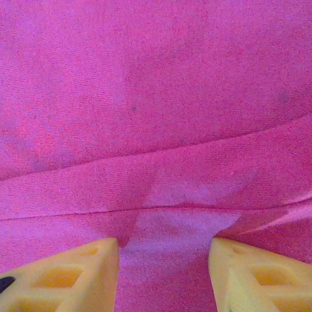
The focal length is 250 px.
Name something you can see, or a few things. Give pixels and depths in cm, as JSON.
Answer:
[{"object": "red cloth", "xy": [162, 98], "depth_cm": 8.8}]

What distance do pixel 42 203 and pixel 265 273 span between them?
0.09 m

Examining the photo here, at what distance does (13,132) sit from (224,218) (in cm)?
9.5

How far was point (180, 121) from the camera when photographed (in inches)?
3.44

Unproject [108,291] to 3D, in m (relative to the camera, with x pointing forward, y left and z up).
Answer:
(0.079, 0.015, -0.042)

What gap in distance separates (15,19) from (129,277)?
0.11 metres

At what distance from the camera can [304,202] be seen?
0.08m

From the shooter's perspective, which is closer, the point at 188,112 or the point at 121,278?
the point at 188,112

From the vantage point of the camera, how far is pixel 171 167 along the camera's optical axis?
0.299 feet

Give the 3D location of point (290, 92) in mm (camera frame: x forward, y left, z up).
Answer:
(75, -41, 19)

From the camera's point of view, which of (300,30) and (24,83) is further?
(24,83)

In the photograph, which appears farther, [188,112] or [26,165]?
[26,165]

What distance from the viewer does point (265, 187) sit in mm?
82

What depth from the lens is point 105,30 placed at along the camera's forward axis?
90 millimetres

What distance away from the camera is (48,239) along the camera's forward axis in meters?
0.12

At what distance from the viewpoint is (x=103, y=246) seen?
3.25 inches

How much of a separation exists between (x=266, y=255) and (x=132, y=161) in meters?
0.05

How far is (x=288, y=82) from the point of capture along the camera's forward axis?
7.5 cm
